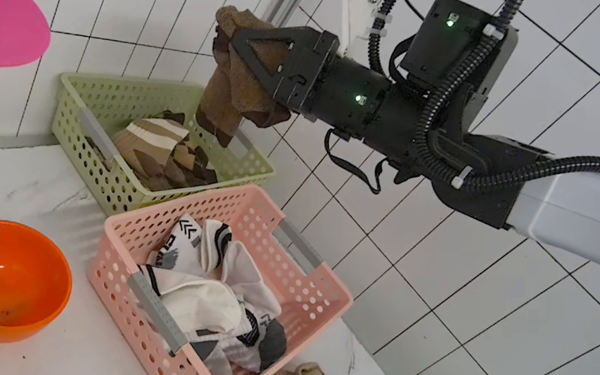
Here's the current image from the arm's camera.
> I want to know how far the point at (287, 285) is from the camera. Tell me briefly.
Looks like 66.0 cm.
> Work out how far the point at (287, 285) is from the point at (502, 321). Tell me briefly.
Best guess: 29.3 cm.
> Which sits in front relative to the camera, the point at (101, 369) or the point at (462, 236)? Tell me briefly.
Should be the point at (101, 369).
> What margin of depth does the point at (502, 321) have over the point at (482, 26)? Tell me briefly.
by 31.2 cm
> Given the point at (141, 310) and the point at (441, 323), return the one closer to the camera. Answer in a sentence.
The point at (141, 310) is closer to the camera.
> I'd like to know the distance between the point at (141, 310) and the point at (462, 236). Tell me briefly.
approx 47.5 cm
